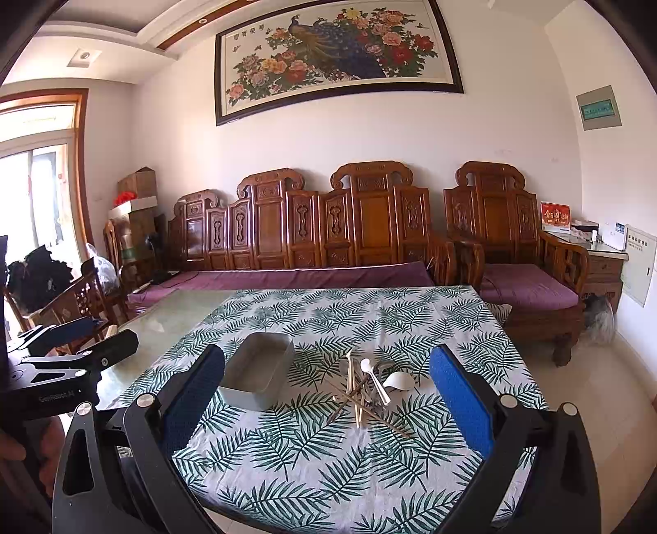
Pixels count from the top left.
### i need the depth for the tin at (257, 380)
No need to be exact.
~52 cm

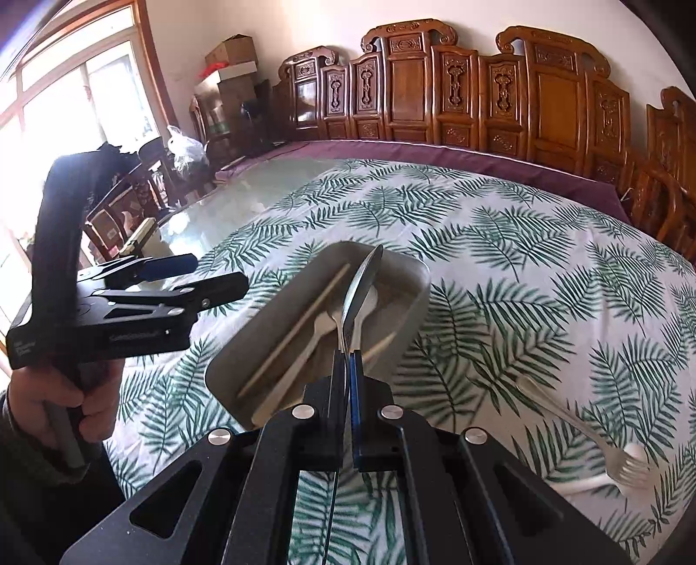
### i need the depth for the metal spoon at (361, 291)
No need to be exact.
~15 cm

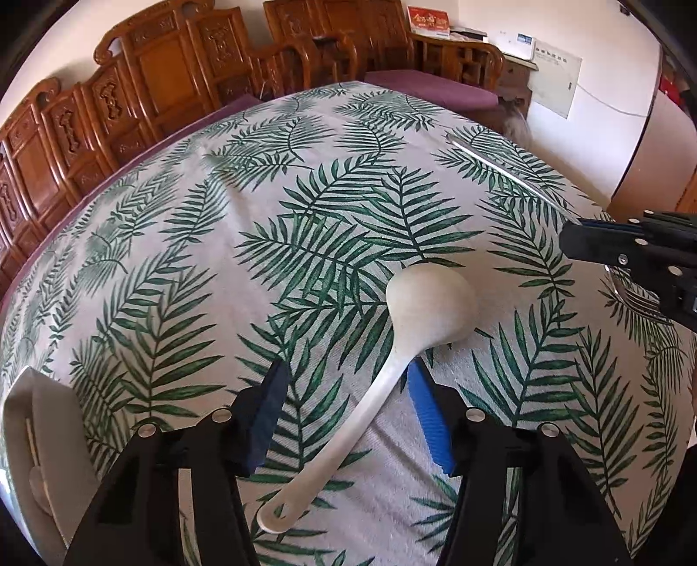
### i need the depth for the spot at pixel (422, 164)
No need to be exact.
~23 cm

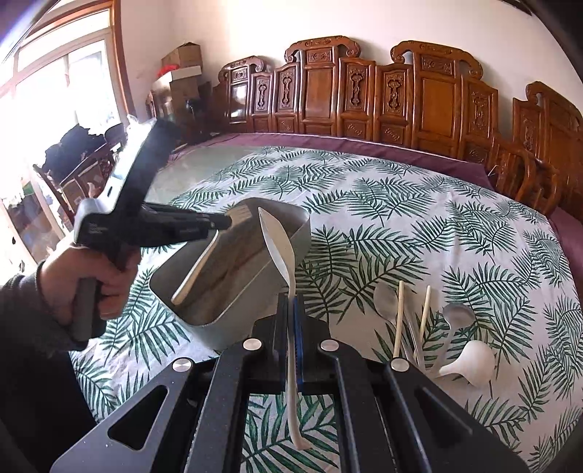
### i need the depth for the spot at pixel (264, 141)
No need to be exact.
~124 cm

